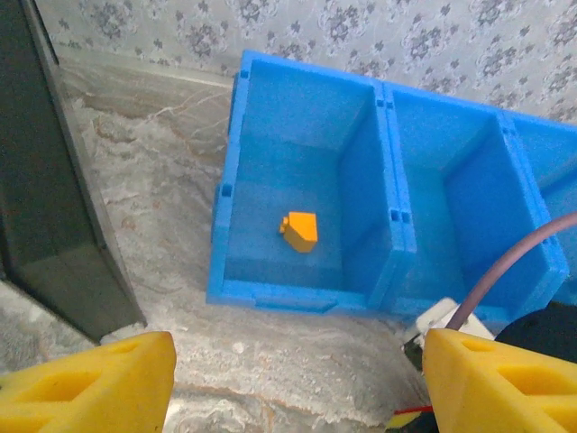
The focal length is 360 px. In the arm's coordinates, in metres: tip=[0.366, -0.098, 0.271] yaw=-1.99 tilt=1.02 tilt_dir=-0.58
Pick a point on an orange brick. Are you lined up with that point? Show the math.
Orange brick: at (300, 231)
Where the gripper would land if it went straight down: (224, 408)
Gap right in the image ~ 0.057 m
Gap up in the image ~ 0.159 m
Image right, in the arm's axes = (cos(yaw), sin(yaw)) = (cos(-1.99), sin(-1.99)) = (-0.407, -0.913)
Image up, in the arm's axes = (-sin(yaw), cos(yaw)) = (0.913, -0.407)
Move = gap right * image right + gap up * image up = 0.057 * (-0.407, -0.913) + 0.159 * (0.913, -0.407) = (0.122, -0.117) m
Goal = tip + move = (0.366, -0.098) + (0.122, -0.117) = (0.488, -0.215) m
Length of the move = sqrt(0.122**2 + (-0.117)**2) = 0.169 m
Lined up (within 0.02 m)? 0.169 >= 0.02, so no
